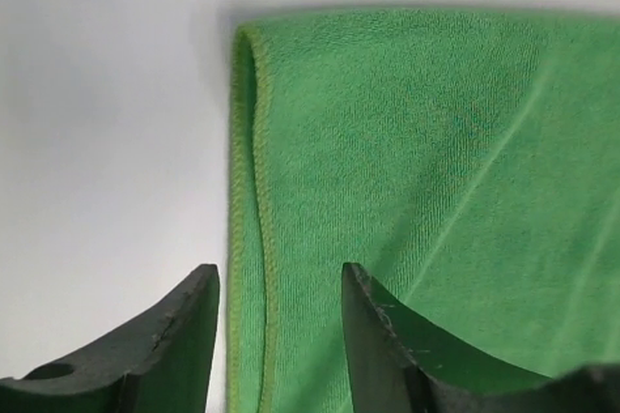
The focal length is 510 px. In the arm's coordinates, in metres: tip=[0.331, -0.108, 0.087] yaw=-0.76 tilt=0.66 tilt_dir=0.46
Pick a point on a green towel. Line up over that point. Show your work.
Green towel: pixel (499, 160)
Spot straight below the gripper: (236, 213)
Offset right in the picture ≈ 0.126 m
Offset up in the picture ≈ 0.017 m
Picture right, in the arm's axes = (cos(yaw), sin(yaw)) = (cos(-0.76), sin(-0.76)) = (0.725, -0.689)
Picture up, in the arm's axes = (-sin(yaw), cos(yaw)) = (0.689, 0.725)
Move = offset right · picture right + offset up · picture up = 0.126 · (0.725, -0.689) + 0.017 · (0.689, 0.725) = (0.103, -0.074) m
Target = tip + move = (0.331, -0.108) + (0.103, -0.074) = (0.434, -0.182) m
Distance to move = √(0.103² + (-0.074)²) = 0.127 m
Lined up before the move (within 0.02 m)? 0.127 ≥ 0.02, so no
